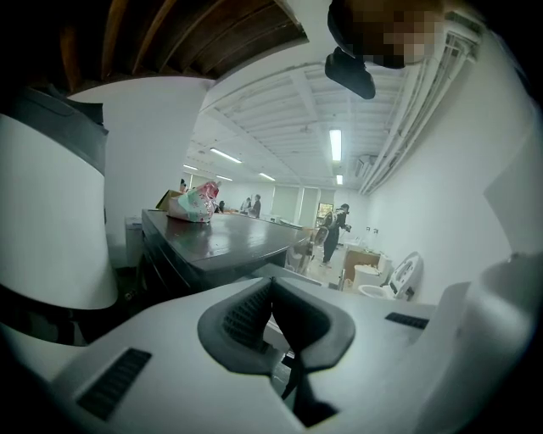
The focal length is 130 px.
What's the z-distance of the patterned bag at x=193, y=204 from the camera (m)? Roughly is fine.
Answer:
0.41 metres
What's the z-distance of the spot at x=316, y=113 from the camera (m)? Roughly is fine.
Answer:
1.66 metres
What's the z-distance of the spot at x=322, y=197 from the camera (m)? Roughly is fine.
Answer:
4.74 metres
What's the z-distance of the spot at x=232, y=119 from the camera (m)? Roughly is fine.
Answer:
2.33 metres
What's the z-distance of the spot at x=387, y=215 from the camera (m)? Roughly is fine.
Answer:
2.60 metres
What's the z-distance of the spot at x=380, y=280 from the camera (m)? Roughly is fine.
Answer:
1.70 metres
